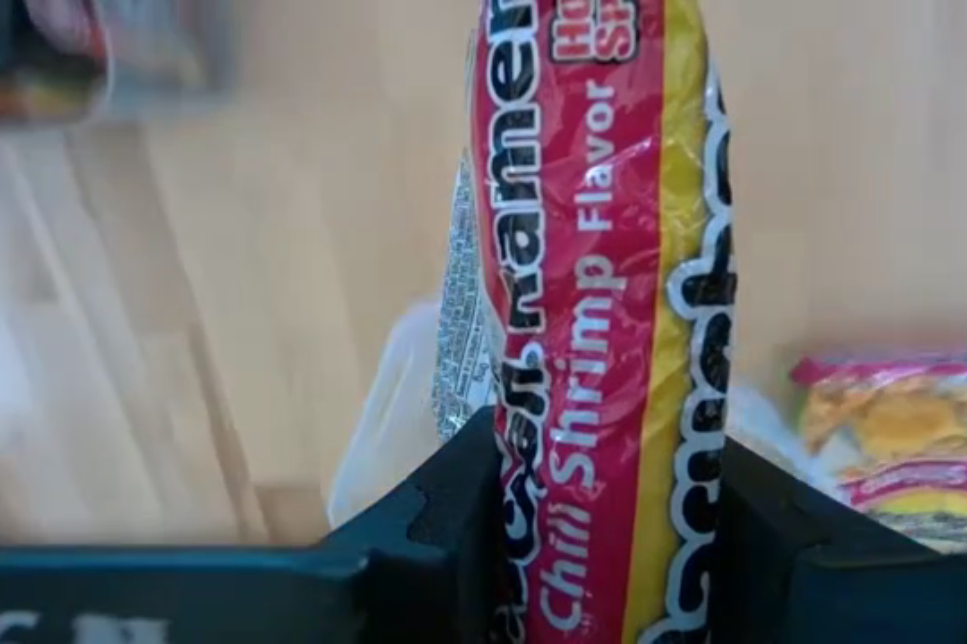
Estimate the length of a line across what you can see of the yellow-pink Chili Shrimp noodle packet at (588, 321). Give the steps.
Physical span ≈ 2.7 cm
Edges: (494, 326), (732, 315)
Apparent span = √((732 - 494)² + (326 - 315)²) = 238 px
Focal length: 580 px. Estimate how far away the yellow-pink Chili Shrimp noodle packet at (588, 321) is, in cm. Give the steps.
Depth = focal length · physical span / apparent span = 580 · 2.7 / 238 = 6.6 cm
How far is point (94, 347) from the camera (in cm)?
36.4
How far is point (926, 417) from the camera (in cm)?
26.0
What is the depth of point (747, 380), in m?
0.302
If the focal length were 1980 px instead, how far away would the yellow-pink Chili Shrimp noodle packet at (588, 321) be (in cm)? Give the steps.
Depth = focal length · physical span / apparent span = 1980 · 2.7 / 238 = 22.5 cm
